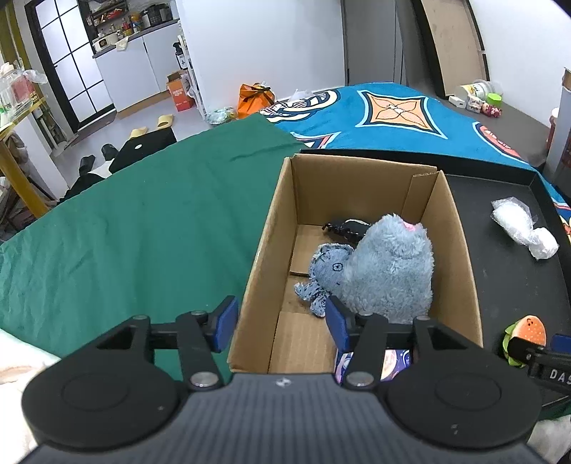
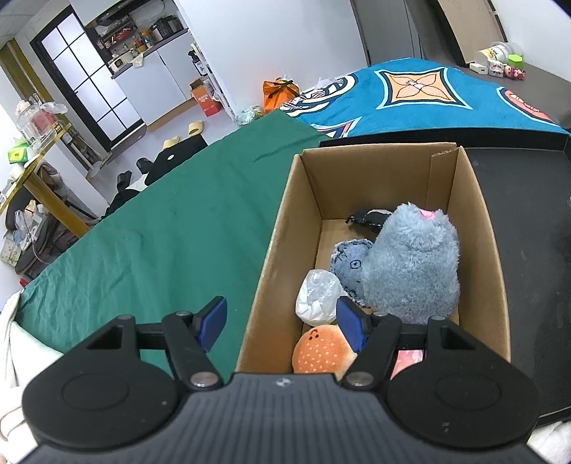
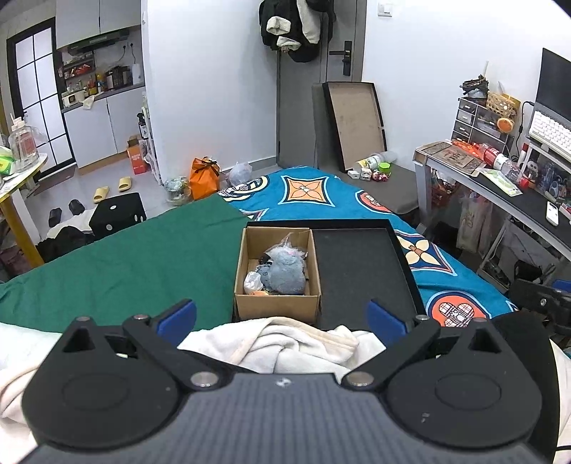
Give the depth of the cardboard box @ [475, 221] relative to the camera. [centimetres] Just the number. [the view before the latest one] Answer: 14.8
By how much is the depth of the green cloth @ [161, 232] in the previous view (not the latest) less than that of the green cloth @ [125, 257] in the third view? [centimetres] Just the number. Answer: 21.9
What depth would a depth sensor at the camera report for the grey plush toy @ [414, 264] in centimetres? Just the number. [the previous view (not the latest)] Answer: 14.8
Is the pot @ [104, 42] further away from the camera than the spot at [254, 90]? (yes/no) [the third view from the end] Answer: yes
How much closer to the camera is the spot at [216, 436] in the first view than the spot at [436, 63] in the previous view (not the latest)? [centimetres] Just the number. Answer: 39.2
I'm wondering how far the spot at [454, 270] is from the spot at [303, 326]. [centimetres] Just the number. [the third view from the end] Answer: 13.1
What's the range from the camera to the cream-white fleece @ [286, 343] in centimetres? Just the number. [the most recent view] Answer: 39.0
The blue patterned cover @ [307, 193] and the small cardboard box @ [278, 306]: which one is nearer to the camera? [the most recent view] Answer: small cardboard box
